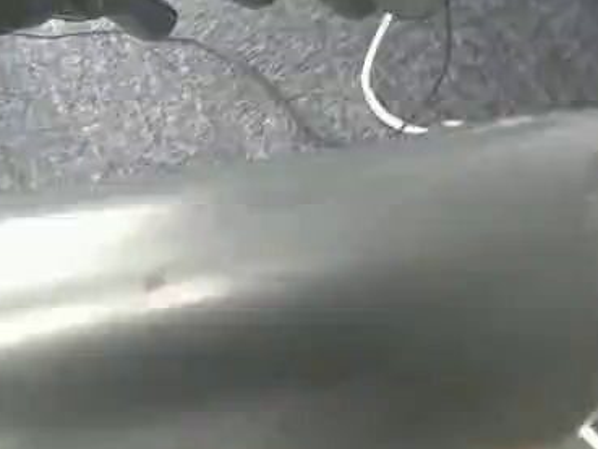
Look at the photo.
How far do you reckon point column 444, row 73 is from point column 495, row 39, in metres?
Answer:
0.069 m or so.
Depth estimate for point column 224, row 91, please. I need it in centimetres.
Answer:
It's about 89.2 cm away.
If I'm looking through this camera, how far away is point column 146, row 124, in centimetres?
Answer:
Looks like 89.9 cm.
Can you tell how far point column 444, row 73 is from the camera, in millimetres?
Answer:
Looks like 811 mm.
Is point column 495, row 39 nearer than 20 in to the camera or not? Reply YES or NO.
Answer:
NO
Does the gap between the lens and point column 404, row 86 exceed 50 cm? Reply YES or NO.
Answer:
YES
